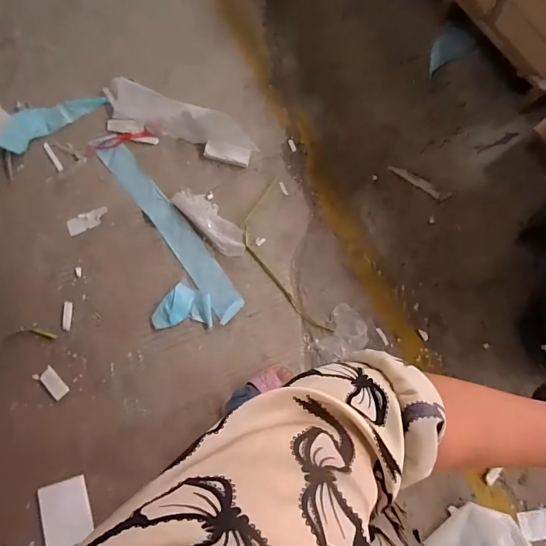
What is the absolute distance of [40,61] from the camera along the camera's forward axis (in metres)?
1.405

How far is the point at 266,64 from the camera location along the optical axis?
154.1 cm

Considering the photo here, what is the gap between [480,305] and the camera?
127.8 centimetres

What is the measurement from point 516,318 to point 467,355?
19.2 centimetres

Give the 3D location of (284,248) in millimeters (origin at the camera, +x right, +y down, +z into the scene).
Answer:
(41, -84, 1361)

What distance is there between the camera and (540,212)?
4.121 ft

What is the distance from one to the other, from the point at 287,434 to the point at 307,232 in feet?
3.947

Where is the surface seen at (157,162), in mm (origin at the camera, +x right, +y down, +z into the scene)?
(-415, -397, 1411)

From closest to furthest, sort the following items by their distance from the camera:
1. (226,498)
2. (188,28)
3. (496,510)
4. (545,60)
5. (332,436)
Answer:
(226,498), (332,436), (496,510), (545,60), (188,28)

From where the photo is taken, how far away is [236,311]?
130.0 cm

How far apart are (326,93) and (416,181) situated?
1.570 ft

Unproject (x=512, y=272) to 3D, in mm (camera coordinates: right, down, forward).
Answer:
(784, -1, 1283)

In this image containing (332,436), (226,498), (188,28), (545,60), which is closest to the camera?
(226,498)

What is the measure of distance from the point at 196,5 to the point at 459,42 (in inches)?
41.90

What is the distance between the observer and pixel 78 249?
4.317 feet

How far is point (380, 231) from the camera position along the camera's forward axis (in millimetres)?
1372

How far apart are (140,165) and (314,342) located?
87.9 cm

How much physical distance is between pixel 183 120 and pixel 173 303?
669 millimetres

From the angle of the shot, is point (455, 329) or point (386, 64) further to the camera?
point (386, 64)

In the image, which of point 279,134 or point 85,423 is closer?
point 85,423

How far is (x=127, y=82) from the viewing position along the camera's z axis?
143.8cm

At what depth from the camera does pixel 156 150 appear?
1417 mm

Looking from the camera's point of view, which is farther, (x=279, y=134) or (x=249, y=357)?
(x=279, y=134)
